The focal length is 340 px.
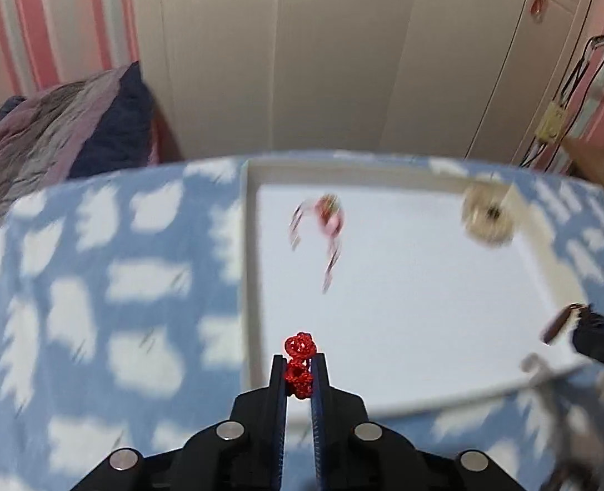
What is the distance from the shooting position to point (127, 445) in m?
0.18

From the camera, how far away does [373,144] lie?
48.15 inches

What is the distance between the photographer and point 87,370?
0.21 meters

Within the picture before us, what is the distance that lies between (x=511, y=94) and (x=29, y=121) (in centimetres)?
174.3

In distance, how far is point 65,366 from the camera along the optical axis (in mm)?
212

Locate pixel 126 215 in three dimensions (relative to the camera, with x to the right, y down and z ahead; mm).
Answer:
(-175, -34, 312)

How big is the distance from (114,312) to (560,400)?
416 mm

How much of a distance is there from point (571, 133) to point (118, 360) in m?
1.45

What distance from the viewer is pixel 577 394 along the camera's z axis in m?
0.24

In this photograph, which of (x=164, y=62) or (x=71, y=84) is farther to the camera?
(x=71, y=84)

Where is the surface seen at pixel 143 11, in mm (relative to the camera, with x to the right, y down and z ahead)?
(-423, -656, 706)

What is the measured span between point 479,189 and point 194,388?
36.1 centimetres

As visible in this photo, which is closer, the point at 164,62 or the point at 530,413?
the point at 530,413

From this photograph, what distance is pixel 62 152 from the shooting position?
0.71m

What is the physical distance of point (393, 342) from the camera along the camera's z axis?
0.859 feet

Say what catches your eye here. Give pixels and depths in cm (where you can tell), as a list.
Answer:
- cream wardrobe (354,38): 89.8 cm
- white tray (251,283)
- red knotted cord (299,365)
- pale beaded bracelet (487,216)

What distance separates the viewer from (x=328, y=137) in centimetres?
117.6

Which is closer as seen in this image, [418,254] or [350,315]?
[350,315]
